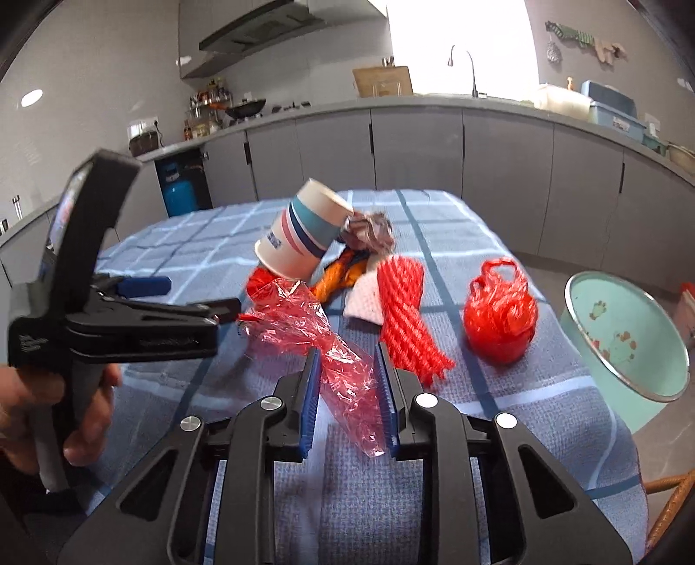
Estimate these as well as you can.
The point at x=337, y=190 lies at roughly 1359 mm from the camera.
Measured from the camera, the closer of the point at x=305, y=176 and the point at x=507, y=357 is the point at x=507, y=357.
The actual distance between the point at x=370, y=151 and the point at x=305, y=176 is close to 405 mm.
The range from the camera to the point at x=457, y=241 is 335 mm.
